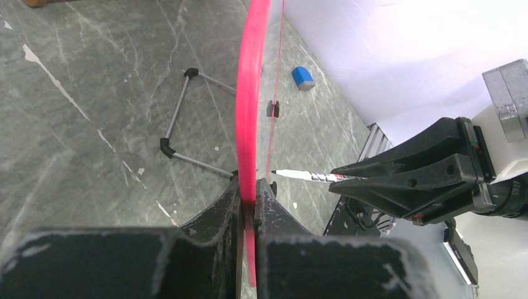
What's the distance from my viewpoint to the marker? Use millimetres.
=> 278
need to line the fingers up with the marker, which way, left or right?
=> right
